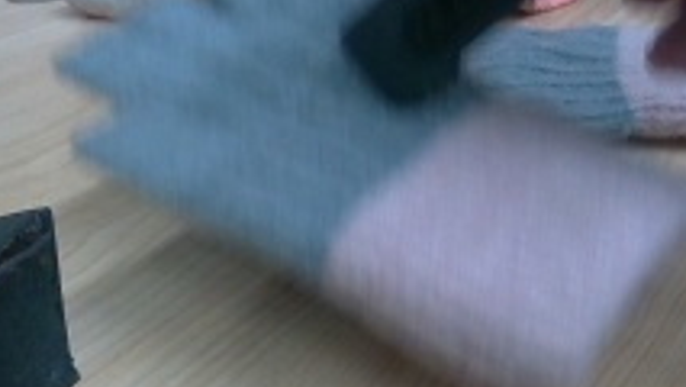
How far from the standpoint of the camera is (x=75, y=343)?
0.598 ft

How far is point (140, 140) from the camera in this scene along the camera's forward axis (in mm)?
171

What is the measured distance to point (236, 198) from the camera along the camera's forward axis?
15.7 cm

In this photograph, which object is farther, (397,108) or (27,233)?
(397,108)

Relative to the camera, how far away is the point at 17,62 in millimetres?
350

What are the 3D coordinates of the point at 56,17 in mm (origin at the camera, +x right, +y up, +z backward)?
(-166, 101, -403)

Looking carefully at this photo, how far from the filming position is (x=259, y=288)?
198mm

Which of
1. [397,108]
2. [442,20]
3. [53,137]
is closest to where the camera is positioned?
[442,20]

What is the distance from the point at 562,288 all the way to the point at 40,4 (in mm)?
390

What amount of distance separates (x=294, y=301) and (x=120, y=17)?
252 millimetres

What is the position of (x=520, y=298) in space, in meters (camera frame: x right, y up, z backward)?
(0.034, -0.020, -0.134)

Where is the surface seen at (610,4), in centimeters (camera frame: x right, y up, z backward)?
(14.2, 10.0, -37.7)

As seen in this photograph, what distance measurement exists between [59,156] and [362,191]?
6.32 inches

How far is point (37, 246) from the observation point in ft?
0.282

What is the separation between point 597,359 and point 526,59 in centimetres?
15.3

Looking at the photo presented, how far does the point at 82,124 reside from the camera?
0.946 ft

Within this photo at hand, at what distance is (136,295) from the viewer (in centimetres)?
19.8

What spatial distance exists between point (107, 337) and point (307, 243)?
0.072 meters

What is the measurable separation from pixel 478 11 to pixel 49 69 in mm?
265

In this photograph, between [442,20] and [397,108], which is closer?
[442,20]

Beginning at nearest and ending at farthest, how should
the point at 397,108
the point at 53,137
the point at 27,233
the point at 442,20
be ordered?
the point at 27,233 → the point at 442,20 → the point at 397,108 → the point at 53,137

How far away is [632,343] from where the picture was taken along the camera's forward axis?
17.5 cm
